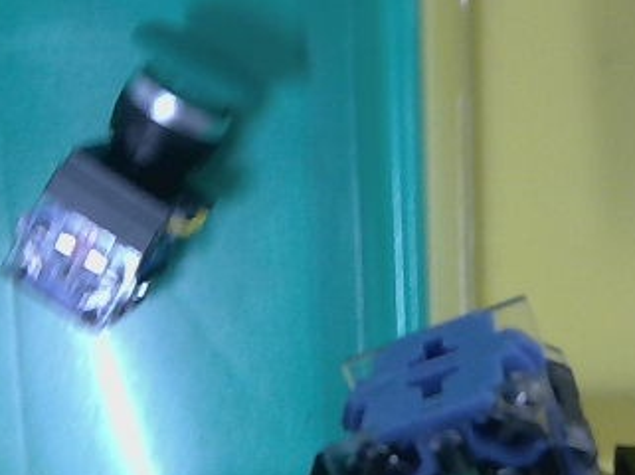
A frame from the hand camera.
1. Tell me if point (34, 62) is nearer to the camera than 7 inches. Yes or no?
No.
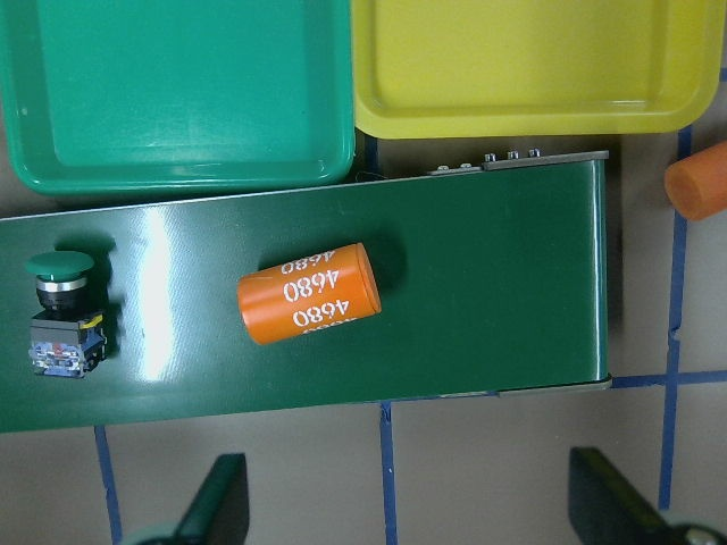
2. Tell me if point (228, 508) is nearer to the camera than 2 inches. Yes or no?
No.
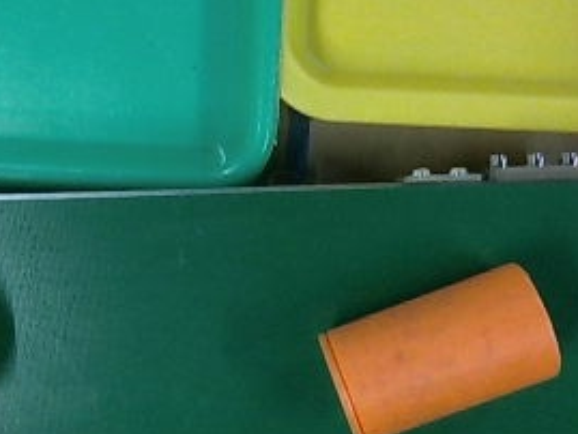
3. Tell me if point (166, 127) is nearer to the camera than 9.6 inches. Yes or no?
No.
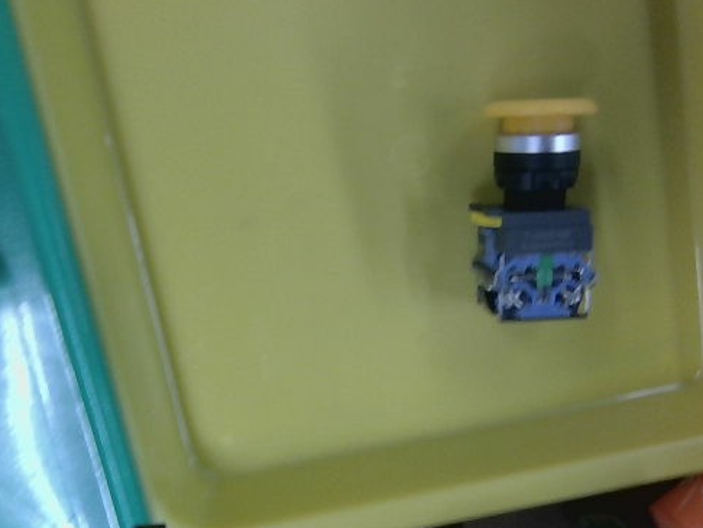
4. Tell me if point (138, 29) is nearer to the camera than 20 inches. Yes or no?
Yes.
